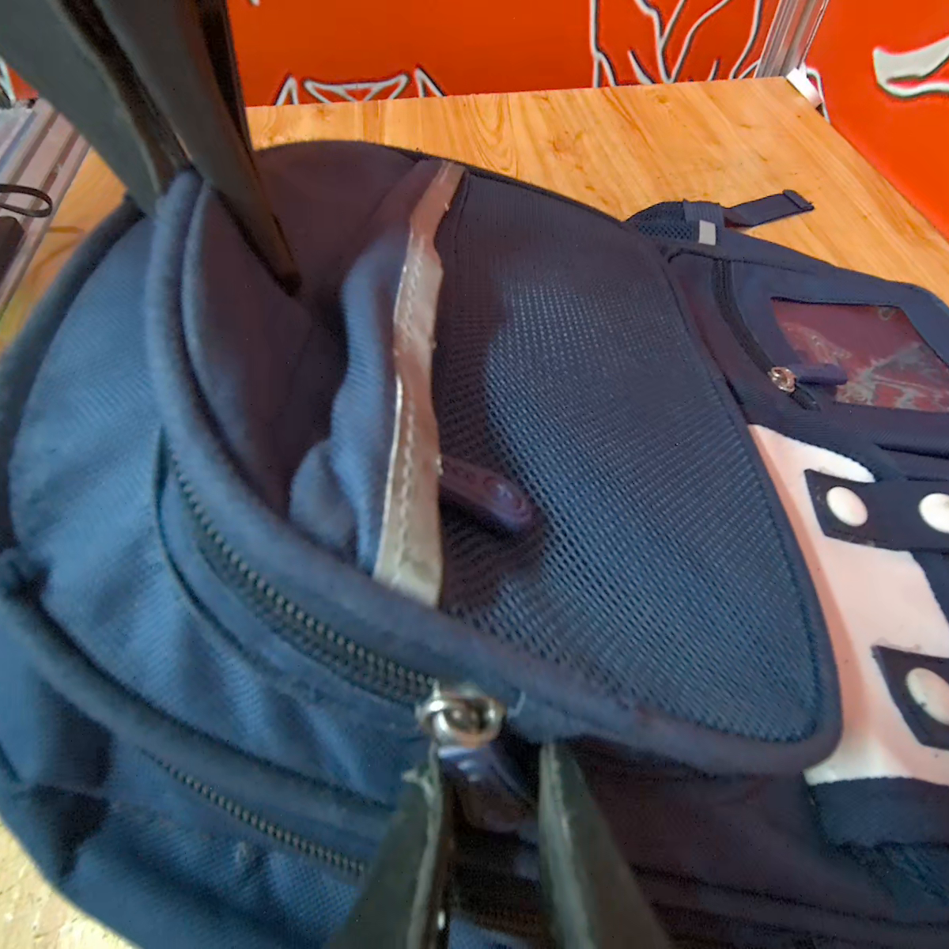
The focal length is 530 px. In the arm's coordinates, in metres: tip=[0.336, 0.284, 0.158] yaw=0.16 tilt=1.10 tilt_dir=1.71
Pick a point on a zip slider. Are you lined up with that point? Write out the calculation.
Zip slider: pixel (463, 712)
Spot straight below the gripper: (489, 759)
Gap right in the image ≈ -0.004 m
Gap up in the image ≈ 0.003 m
Image right, in the arm's axes = (cos(yaw), sin(yaw)) = (cos(0.16), sin(0.16)) = (0.987, 0.159)
Image up, in the arm's axes = (-sin(yaw), cos(yaw)) = (-0.159, 0.987)
Move = gap right · image right + gap up · image up = -0.004 · (0.987, 0.159) + 0.003 · (-0.159, 0.987) = (-0.004, 0.002) m
Target = tip + move = (0.336, 0.284) + (-0.004, 0.002) = (0.332, 0.286) m
Length of the move = √((-0.004)² + 0.002²) = 0.004 m
Lined up (within 0.02 m)? 0.004 < 0.02, so yes
